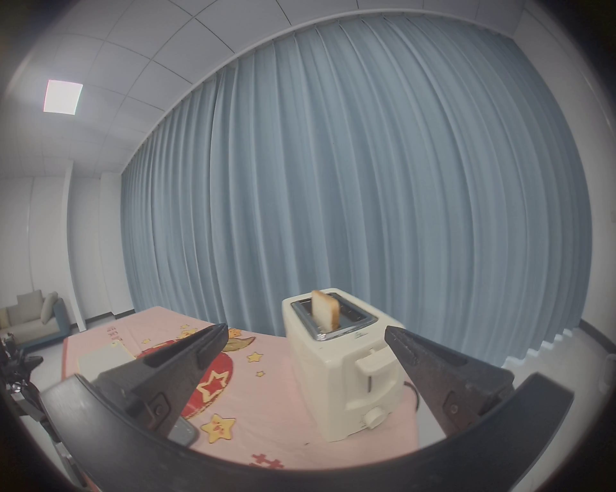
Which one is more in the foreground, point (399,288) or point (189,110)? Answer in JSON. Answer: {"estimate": "point (399,288)"}
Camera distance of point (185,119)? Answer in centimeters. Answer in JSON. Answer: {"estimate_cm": 121.9}
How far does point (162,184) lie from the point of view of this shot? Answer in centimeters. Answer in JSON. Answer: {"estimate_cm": 135.7}
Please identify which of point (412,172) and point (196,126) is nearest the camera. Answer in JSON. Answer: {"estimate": "point (412,172)"}
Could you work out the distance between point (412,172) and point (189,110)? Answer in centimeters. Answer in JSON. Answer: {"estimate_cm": 213.9}
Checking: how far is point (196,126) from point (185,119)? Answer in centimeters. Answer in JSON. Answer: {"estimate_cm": 32.1}
